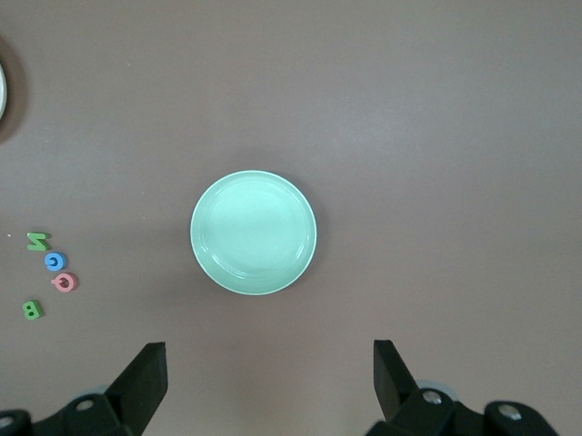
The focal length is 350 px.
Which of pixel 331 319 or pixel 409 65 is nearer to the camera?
pixel 409 65

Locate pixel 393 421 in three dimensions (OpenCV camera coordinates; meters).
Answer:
(0.027, 0.055, 0.095)

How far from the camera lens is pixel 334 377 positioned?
0.605 metres

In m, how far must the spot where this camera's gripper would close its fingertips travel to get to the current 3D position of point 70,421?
0.084

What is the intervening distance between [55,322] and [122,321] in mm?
120

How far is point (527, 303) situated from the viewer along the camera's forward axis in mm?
573

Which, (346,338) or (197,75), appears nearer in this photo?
(197,75)

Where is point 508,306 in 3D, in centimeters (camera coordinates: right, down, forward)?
(35.6, 14.4, 57.5)

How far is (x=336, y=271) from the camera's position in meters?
0.579

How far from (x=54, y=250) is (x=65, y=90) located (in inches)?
10.42

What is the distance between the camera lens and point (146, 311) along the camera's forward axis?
1.974 feet

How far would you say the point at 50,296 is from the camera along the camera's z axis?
0.604 m

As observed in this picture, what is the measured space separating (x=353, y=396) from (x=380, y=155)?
413 millimetres

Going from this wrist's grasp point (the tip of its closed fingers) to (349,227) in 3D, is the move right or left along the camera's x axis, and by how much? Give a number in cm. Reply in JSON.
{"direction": "right", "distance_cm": 10.2}

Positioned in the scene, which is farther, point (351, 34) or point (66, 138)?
point (66, 138)

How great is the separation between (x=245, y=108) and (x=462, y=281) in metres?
0.446

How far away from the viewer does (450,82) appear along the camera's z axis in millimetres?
532

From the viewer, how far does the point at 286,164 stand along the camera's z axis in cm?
55.9

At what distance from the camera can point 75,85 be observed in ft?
1.822

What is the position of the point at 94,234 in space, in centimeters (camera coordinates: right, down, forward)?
(-33.4, 2.6, 58.6)

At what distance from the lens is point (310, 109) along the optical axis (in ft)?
1.792

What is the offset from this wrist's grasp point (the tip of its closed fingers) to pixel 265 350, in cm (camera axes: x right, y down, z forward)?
(-3.6, 16.5, 43.9)

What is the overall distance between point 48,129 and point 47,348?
0.381 m

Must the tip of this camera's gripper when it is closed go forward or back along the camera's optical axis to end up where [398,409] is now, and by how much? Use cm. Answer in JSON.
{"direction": "back", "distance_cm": 5.2}

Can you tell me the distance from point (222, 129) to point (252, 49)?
0.130 meters
